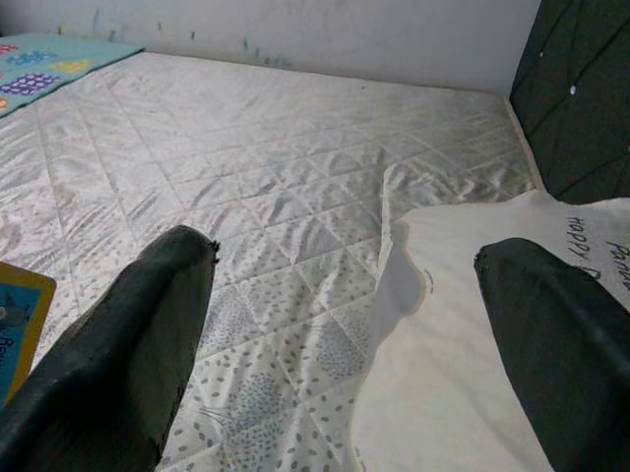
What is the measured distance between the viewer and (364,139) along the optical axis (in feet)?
3.081

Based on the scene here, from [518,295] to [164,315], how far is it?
0.070 metres

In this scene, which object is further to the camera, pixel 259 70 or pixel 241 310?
pixel 259 70

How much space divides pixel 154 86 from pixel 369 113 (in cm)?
62.1

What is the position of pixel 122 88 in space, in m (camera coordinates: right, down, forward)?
(-0.541, -0.407, 1.128)

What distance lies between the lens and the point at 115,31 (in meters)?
1.412

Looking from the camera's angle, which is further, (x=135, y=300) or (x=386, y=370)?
(x=386, y=370)

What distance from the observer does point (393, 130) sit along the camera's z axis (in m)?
0.976

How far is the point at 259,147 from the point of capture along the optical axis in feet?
2.914

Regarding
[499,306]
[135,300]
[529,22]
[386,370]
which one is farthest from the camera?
[529,22]

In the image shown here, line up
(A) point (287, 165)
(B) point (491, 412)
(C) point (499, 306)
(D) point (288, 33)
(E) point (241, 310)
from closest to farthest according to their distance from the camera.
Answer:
(C) point (499, 306), (B) point (491, 412), (E) point (241, 310), (A) point (287, 165), (D) point (288, 33)

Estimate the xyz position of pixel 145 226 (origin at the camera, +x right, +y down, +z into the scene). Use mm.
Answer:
(-279, -10, 660)

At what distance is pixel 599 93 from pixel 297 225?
54.2 cm

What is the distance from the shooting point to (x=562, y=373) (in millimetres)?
71

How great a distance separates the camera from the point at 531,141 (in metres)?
0.920

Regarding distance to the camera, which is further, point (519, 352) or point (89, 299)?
point (89, 299)

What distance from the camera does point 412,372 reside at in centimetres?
32.7

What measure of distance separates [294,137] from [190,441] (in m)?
0.683

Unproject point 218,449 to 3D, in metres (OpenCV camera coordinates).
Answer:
(-0.097, 0.217, 0.402)

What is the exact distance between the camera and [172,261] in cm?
7.7

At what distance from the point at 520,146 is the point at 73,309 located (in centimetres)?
94.3

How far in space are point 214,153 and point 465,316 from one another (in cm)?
65.8

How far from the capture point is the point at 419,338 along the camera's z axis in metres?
0.348
